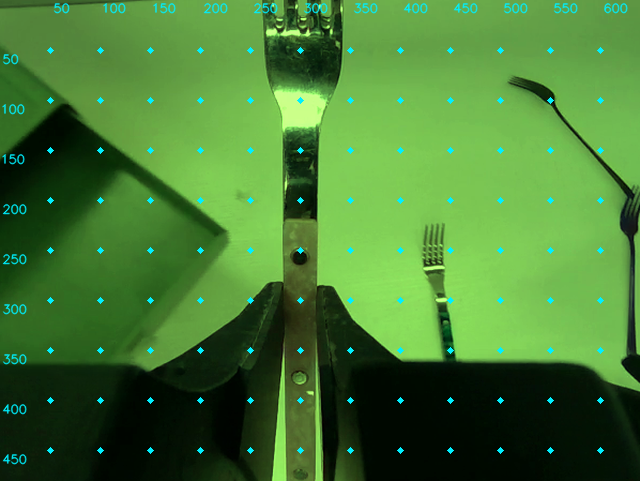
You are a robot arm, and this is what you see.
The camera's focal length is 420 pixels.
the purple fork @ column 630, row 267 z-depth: 50.6 cm.
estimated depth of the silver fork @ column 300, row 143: 12.8 cm.
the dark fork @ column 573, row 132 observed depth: 53.3 cm.
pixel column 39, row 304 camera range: 28.6 cm.
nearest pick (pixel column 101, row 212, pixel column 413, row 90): Pixel column 101, row 212.
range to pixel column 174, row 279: 30.5 cm.
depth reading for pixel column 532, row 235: 50.0 cm.
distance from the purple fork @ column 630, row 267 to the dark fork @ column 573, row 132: 18.0 cm.
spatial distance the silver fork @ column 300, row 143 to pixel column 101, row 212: 23.2 cm.
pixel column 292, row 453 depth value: 13.7 cm.
